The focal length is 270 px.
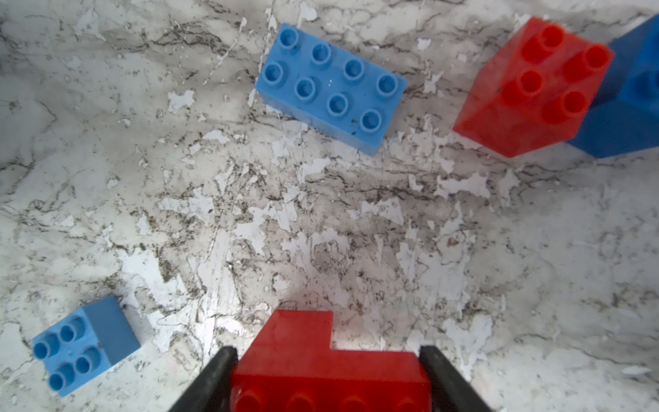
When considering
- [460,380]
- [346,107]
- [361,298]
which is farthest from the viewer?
[361,298]

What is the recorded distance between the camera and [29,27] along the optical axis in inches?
5.91

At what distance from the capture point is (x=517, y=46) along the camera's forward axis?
106 millimetres

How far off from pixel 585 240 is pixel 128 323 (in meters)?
0.242

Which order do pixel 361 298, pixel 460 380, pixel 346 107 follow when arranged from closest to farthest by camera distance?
pixel 460 380
pixel 346 107
pixel 361 298

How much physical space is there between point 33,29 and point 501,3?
25.7 centimetres

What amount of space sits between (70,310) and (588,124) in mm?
275

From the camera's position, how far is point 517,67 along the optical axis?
0.340 ft

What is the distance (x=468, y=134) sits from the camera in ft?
0.440

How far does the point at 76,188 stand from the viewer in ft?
0.482

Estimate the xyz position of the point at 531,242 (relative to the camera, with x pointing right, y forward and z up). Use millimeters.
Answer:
(100, 136, -17)

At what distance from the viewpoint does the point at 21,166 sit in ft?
0.487

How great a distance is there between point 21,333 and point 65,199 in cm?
7.8

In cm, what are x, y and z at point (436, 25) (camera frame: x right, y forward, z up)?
(5.4, 14.0, 8.6)

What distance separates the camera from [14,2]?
0.151m

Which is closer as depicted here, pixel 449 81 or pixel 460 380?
pixel 460 380

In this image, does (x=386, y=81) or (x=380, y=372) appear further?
(x=386, y=81)

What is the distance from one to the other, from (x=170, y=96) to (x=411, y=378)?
0.166m

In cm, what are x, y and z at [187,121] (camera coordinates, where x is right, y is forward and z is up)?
(-7.9, 14.5, 4.3)

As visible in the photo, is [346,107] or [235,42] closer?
[346,107]

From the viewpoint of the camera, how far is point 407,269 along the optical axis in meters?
0.138

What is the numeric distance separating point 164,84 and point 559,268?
0.225 metres

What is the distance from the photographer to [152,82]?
0.146 m
